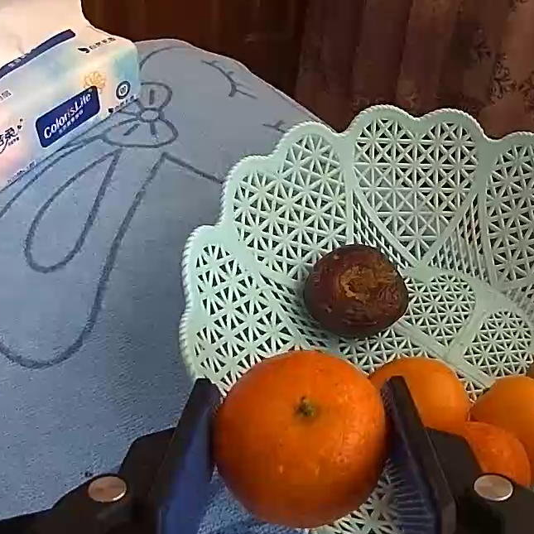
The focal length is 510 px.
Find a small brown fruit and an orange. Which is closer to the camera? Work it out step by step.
Small brown fruit: at (357, 295), depth: about 20.4 cm
Orange: at (297, 430), depth: about 9.3 cm
Depths: 9.3 < 20.4
Answer: orange
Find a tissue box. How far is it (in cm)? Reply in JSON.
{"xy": [21, 113], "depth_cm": 24.8}
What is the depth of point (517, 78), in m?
0.70
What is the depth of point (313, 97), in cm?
93.8
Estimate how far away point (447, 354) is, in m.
0.21
